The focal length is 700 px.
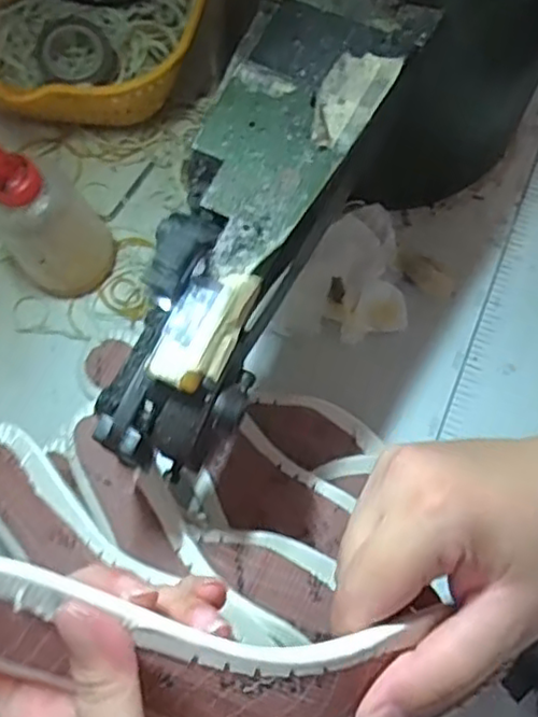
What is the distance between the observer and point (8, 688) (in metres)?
0.25

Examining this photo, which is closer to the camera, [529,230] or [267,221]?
[267,221]

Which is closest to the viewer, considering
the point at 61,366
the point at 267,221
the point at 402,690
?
the point at 402,690

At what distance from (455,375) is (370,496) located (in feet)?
0.81

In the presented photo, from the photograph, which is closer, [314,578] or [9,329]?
[314,578]

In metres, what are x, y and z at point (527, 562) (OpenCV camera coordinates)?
(0.085, 0.067, 0.235)

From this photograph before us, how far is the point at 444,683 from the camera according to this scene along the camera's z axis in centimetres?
23.0

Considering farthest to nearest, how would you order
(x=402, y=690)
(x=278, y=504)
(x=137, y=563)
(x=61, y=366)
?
1. (x=61, y=366)
2. (x=278, y=504)
3. (x=137, y=563)
4. (x=402, y=690)

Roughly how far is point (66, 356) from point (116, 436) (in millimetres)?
188

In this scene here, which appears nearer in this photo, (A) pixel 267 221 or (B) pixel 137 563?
(A) pixel 267 221

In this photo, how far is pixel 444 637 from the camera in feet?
0.78

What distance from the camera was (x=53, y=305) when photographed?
485mm

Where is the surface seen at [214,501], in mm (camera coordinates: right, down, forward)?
(-31, 81, 402)

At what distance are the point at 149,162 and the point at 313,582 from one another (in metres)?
0.33

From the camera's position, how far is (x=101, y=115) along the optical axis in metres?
0.49

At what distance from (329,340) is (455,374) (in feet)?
0.29

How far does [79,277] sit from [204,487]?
168 millimetres

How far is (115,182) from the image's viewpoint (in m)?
0.52

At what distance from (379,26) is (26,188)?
213 mm

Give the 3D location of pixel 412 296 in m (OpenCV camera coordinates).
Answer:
(0.100, -0.043, 0.488)

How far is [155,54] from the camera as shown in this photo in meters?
0.49

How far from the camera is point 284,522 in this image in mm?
395

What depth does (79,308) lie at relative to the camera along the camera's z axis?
48.6 centimetres
